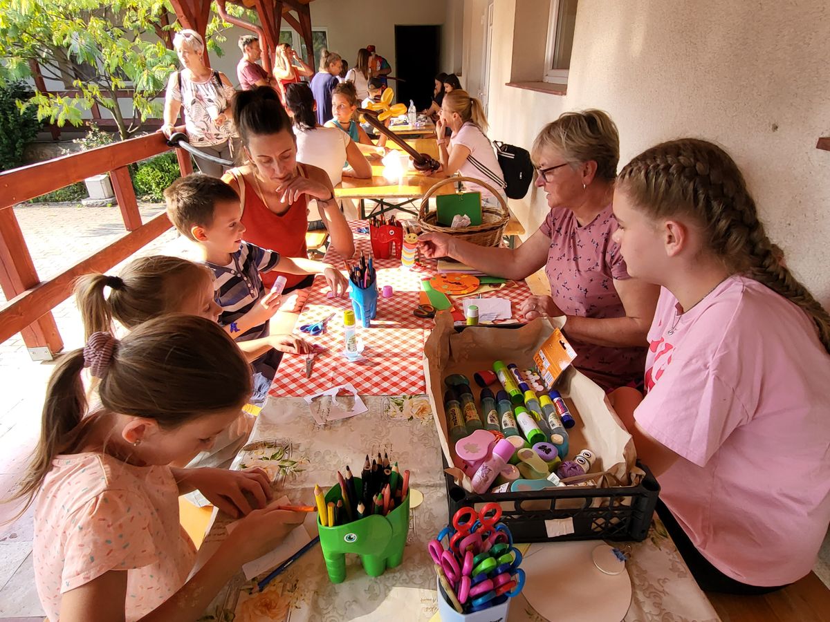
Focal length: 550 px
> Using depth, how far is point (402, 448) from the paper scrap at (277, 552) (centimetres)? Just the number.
29.1
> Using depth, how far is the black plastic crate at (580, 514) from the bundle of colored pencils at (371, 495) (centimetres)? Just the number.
30.6
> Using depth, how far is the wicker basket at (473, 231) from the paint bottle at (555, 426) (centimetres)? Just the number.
91.8
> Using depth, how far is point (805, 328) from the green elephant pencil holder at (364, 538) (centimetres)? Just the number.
76.1
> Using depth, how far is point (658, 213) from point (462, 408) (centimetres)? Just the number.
52.1
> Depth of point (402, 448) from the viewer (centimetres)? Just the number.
102.6
